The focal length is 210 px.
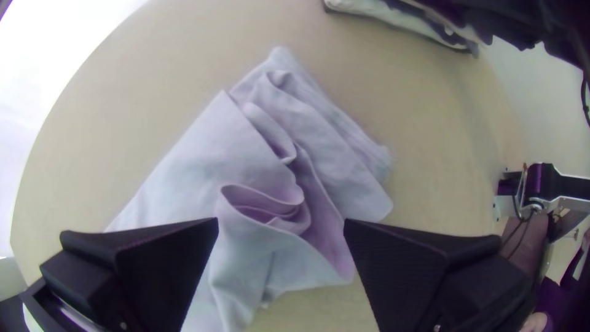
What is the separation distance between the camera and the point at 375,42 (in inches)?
9.05

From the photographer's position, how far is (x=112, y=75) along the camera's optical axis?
20.0 cm

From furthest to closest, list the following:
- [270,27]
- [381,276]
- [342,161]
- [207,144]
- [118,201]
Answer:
[270,27] > [118,201] > [342,161] > [207,144] > [381,276]

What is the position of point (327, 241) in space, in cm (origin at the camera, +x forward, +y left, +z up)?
(14.6, -3.4, -5.2)

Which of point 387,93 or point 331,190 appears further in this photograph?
point 387,93

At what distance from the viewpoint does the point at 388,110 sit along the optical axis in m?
0.22

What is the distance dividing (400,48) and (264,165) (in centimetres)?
27.0

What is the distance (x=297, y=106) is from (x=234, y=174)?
71 mm

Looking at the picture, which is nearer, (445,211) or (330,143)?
(330,143)

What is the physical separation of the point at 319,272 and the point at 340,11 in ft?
1.01

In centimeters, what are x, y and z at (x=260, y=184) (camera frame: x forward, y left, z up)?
(13.5, 1.2, -0.9)

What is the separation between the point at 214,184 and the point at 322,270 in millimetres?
97

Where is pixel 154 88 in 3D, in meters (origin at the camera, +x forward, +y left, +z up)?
(0.204, 0.147, 0.095)

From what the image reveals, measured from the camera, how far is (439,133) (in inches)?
8.99

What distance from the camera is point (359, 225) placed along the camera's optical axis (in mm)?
92

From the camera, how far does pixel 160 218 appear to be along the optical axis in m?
0.15

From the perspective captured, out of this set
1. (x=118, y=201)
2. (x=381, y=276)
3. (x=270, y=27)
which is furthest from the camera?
(x=270, y=27)

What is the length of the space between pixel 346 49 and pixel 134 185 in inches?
11.71

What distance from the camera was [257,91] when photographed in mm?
162

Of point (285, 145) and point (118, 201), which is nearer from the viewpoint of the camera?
point (285, 145)

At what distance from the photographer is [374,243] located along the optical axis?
0.08 meters

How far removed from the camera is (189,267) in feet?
0.25

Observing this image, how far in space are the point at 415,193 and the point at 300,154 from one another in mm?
170
